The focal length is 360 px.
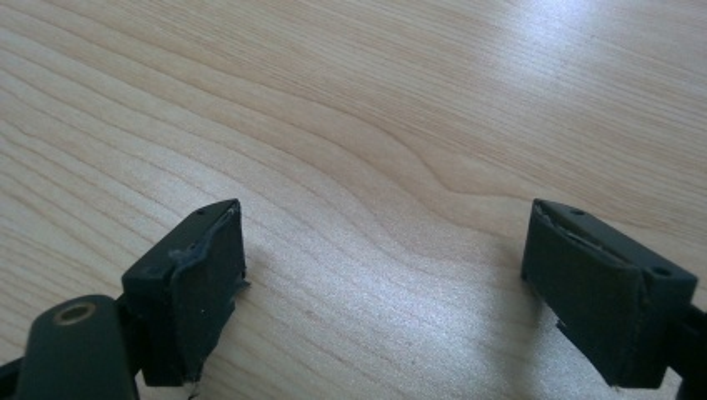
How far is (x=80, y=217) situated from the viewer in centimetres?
11.2

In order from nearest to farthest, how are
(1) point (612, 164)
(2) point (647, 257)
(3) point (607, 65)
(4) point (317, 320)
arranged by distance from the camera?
(2) point (647, 257)
(4) point (317, 320)
(1) point (612, 164)
(3) point (607, 65)

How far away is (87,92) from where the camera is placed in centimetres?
13.7

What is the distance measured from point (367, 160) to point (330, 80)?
40 mm

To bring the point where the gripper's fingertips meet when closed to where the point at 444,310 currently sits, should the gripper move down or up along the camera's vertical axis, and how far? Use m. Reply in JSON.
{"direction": "down", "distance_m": 0.024}

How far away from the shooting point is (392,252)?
4.26 inches

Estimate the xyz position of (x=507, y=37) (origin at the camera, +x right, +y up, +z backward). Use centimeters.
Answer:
(6.5, 6.8, -15.2)

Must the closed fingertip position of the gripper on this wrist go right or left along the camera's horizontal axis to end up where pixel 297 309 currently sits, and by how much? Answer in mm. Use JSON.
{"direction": "left", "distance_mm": 24}

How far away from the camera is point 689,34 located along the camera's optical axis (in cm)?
15.3

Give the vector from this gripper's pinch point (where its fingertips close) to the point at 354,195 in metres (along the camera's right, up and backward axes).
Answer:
(-0.008, 0.008, -0.004)

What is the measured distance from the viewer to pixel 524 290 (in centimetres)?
10.3

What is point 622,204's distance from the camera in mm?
117

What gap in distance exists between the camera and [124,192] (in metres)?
0.116

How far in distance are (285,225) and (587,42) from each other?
0.476 ft

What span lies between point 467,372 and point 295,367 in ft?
0.146

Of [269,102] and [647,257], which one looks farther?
[269,102]

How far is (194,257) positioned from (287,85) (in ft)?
0.298

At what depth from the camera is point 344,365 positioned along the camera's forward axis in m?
0.094

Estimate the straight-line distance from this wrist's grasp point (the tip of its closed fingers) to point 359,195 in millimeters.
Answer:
11

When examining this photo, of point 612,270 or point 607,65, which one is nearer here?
point 612,270

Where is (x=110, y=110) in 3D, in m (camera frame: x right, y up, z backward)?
(-0.089, 0.033, -0.133)

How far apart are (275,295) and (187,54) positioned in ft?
0.354

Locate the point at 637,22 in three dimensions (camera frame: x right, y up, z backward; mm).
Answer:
(124, 77, -156)

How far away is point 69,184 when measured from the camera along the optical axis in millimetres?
118

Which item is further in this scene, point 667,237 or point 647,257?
point 667,237

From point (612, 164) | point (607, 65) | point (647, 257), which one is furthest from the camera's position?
point (607, 65)
